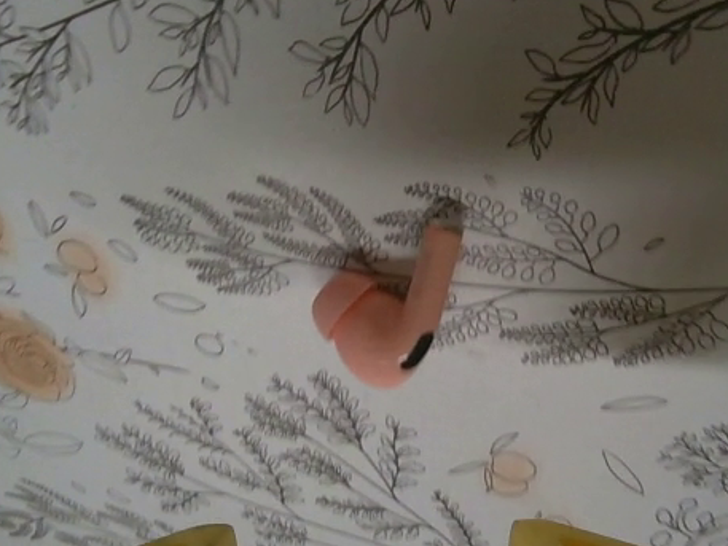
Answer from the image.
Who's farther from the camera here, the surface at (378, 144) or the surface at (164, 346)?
the surface at (164, 346)
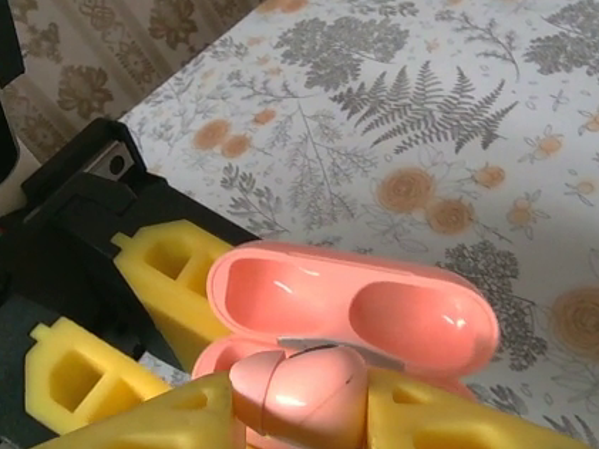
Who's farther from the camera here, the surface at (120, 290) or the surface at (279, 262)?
the surface at (120, 290)
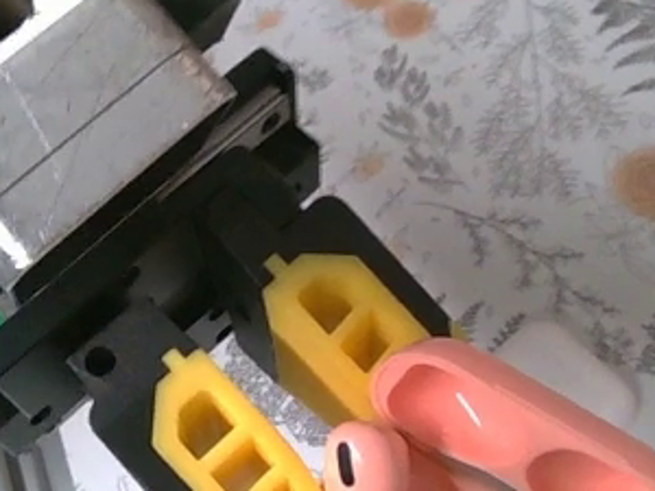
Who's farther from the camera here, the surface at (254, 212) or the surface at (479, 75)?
the surface at (479, 75)
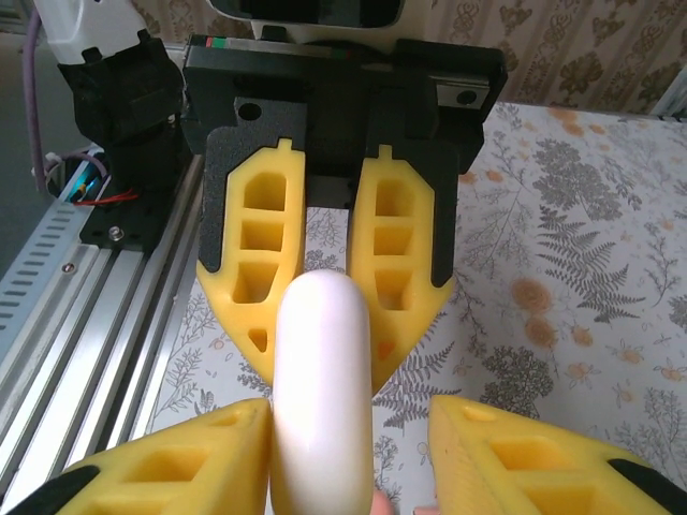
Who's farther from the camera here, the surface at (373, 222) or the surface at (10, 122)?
the surface at (10, 122)
